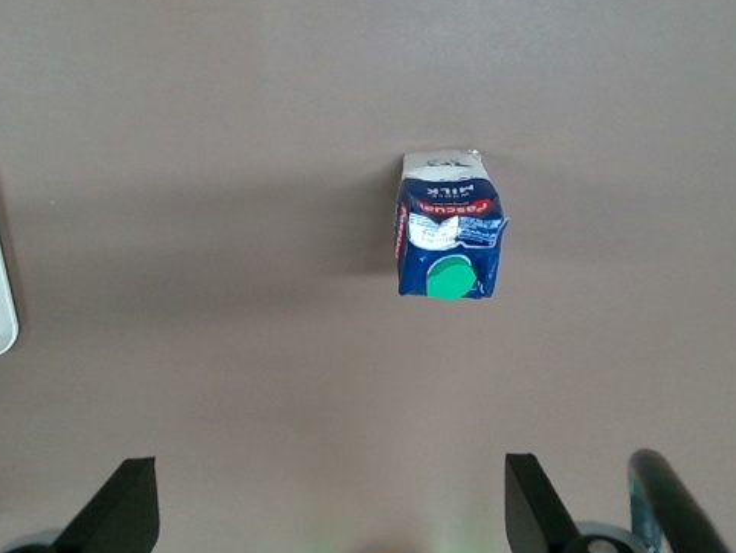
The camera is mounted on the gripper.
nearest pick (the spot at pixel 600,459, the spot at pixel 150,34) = The spot at pixel 150,34
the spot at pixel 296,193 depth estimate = 59 centimeters
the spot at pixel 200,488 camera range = 70 centimeters
